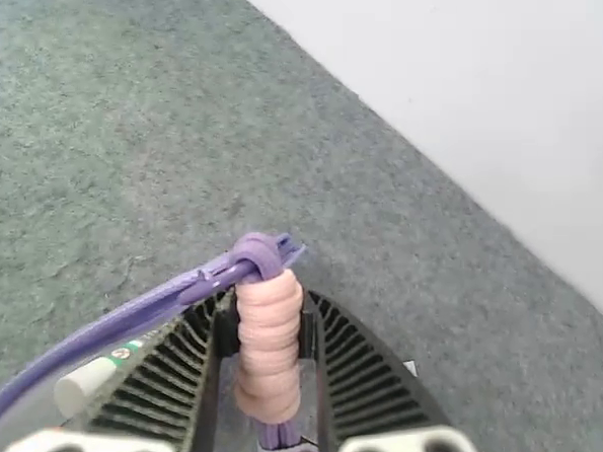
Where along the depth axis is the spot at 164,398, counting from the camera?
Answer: 8.9 cm
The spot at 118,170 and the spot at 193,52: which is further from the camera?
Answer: the spot at 193,52
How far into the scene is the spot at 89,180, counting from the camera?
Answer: 39.6 cm
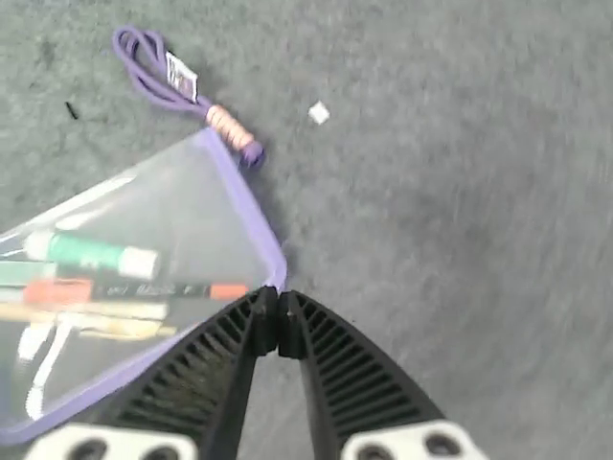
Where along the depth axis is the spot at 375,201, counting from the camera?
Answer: 32.5 cm
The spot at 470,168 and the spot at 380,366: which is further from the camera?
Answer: the spot at 470,168
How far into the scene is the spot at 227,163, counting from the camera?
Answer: 31.9 cm
